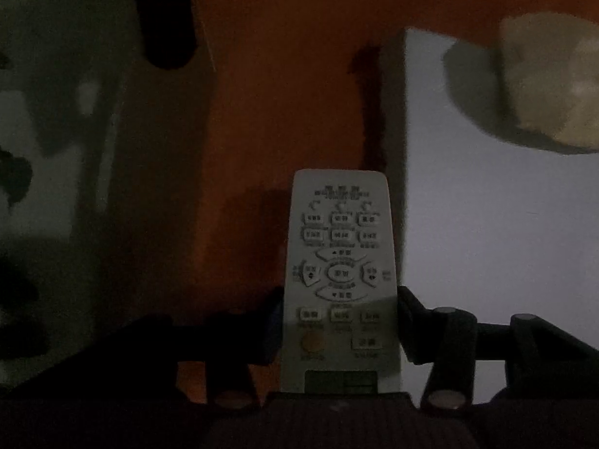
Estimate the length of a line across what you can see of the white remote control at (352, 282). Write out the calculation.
Actual size ≈ 4.0 cm
Edge pixels: (285, 281), (396, 283)
Size in pixels = √((396 − 285)² + (283 − 281)²) = 111 px
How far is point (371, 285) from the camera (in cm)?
12.8
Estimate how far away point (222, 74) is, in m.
0.30
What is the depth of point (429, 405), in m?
0.06
